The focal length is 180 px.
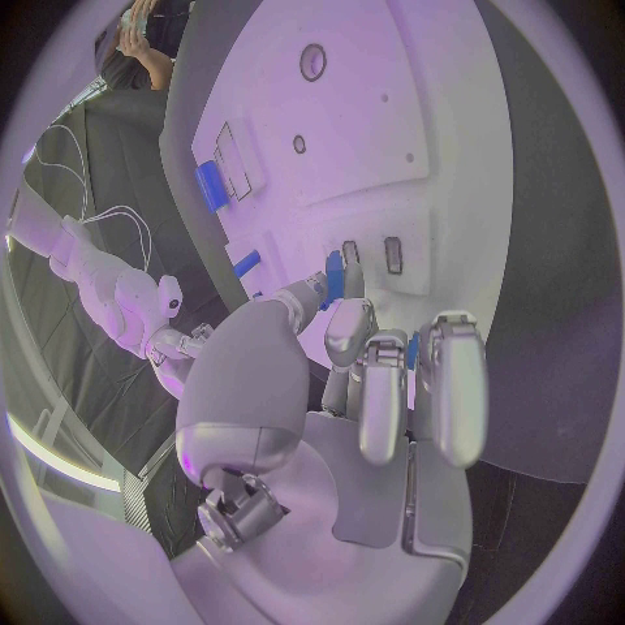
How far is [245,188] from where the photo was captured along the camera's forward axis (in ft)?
0.528

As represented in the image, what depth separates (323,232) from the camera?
0.151 metres

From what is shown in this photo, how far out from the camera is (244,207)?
217 millimetres

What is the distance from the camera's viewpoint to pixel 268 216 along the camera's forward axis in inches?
7.66

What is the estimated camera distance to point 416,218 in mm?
94

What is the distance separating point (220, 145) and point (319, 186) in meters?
0.137

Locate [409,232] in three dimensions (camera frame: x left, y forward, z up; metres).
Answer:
(-0.062, 0.102, 0.044)

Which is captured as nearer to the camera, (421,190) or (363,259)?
(421,190)

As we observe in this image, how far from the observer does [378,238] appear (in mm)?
119

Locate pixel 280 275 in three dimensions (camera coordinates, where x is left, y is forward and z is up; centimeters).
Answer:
(4.8, 23.5, 4.4)

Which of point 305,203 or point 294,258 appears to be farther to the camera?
point 294,258

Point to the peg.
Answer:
[333,276]

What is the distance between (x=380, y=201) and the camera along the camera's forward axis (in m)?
0.108

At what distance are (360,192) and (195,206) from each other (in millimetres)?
430

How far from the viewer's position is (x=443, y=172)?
2.87 inches

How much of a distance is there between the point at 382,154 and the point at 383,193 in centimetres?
2.3

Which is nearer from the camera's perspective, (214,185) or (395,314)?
(395,314)

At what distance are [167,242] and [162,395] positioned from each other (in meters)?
0.743
